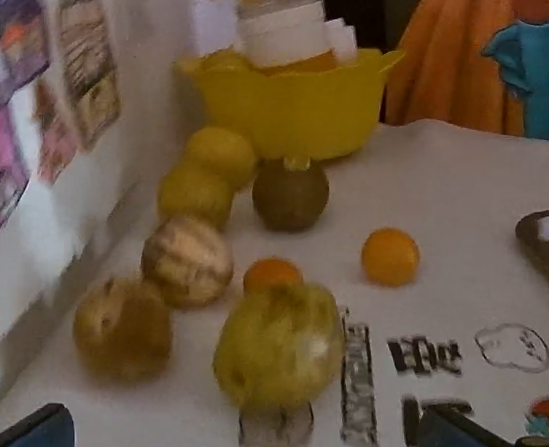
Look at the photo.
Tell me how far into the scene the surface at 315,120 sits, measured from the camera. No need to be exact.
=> 18 in
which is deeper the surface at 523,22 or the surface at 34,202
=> the surface at 523,22
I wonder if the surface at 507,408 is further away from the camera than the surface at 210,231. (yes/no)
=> no
